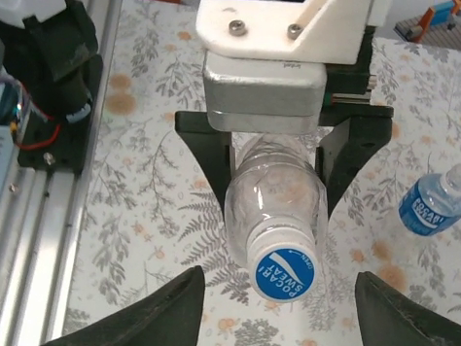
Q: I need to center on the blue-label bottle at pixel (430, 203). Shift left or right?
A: Right
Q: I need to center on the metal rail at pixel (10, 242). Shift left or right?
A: Left
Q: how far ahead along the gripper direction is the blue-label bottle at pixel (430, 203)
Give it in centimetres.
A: 20.8 centimetres
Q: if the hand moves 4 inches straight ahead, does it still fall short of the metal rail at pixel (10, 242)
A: Yep
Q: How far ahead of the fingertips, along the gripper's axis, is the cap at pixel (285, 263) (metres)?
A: 0.009 metres
